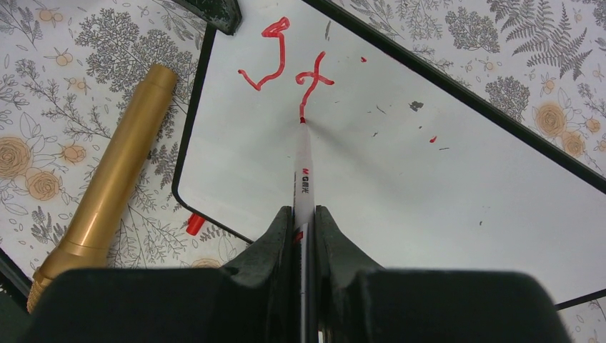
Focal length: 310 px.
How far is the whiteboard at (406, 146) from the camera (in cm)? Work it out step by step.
Physical span ≈ 23.3 cm
Opposite edges: (198, 103), (588, 184)
Apparent span = √((588 - 198)² + (184 - 103)²) = 398 px
Distance from the camera = focal length × physical span / apparent span = 310 × 23.3 / 398 = 18.1 cm
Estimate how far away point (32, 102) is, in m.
0.292
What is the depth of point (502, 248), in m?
0.206
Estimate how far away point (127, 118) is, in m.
0.275
